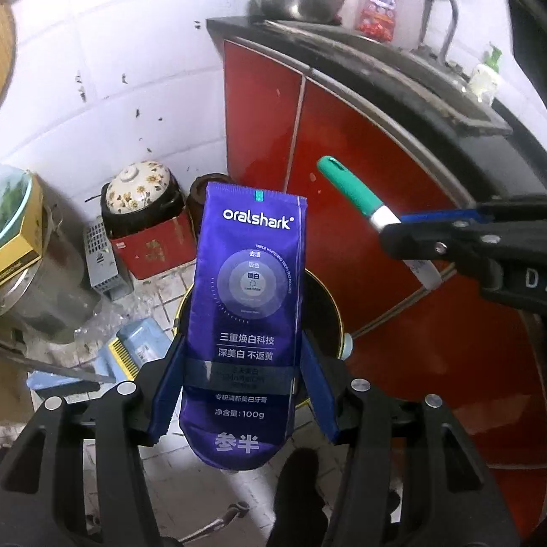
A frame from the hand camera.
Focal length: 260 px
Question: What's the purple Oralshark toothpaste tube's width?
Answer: Approx. 49 millimetres.

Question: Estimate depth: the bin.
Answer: Approx. 382 millimetres.

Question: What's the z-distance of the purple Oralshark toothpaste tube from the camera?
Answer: Approx. 111 millimetres.

